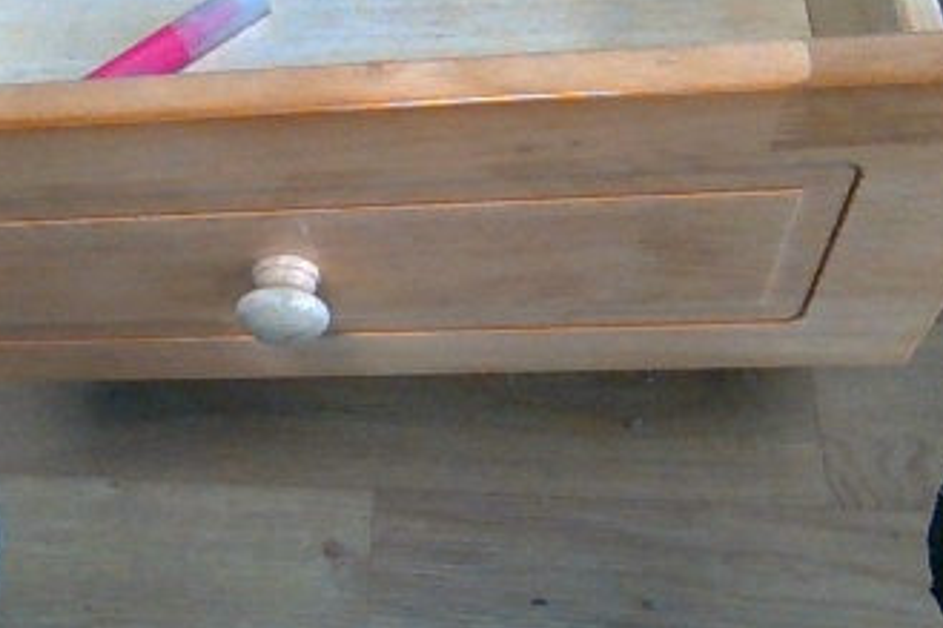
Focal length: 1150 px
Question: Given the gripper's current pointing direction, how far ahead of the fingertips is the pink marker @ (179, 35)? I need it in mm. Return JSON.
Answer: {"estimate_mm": 307}

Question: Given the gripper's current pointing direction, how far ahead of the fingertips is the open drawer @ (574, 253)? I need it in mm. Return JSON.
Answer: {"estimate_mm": 179}

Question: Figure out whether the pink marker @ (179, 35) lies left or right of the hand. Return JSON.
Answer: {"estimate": "left"}

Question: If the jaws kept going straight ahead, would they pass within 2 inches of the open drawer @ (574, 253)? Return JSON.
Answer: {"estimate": false}

